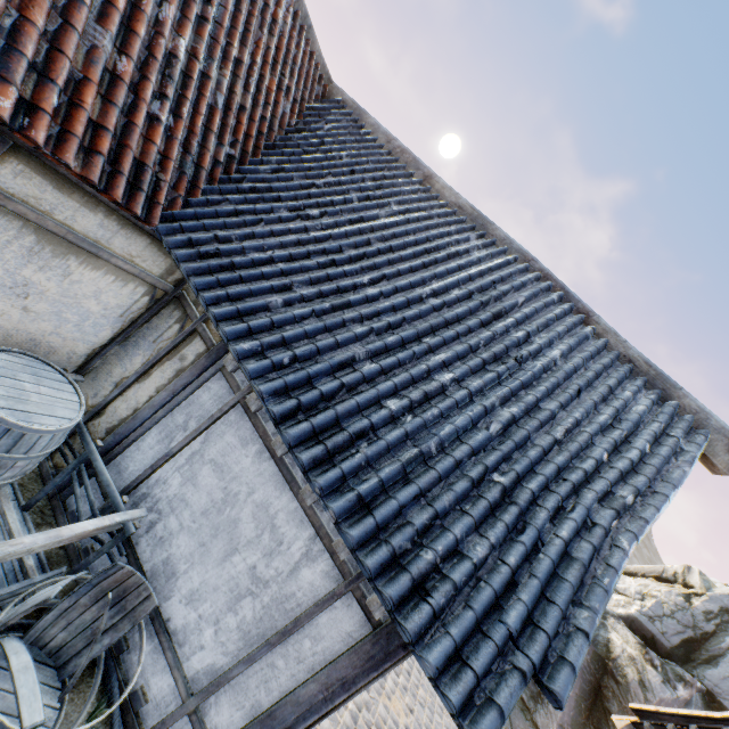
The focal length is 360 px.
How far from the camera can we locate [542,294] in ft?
14.6

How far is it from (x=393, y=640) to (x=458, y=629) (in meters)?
1.02

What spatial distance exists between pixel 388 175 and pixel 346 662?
18.1 feet

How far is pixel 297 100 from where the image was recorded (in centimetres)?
532

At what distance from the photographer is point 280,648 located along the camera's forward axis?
3.06 metres

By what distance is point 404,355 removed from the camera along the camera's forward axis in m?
3.21

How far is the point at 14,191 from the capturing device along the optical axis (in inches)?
102

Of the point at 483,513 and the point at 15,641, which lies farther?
the point at 15,641

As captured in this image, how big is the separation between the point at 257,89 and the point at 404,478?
486 cm

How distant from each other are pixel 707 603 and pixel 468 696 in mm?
12864

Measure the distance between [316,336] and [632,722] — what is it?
8.06 m

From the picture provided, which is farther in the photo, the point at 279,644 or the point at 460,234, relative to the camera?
the point at 460,234

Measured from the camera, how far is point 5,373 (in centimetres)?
312

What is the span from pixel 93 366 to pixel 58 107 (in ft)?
8.95

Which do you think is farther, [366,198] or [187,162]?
[366,198]

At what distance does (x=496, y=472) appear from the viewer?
2836 mm

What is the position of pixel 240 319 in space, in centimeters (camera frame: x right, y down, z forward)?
(-101, -37, 297)

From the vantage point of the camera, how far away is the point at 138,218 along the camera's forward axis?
309 centimetres

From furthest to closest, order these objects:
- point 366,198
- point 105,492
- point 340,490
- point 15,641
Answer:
point 366,198 > point 105,492 > point 15,641 > point 340,490

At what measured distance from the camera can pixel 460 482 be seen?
104 inches

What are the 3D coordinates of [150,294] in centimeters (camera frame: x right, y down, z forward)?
(-231, -76, 394)

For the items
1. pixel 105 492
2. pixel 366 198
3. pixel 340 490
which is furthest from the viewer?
pixel 366 198

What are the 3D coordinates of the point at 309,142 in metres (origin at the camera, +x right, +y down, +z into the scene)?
(-0.77, -3.08, 5.07)
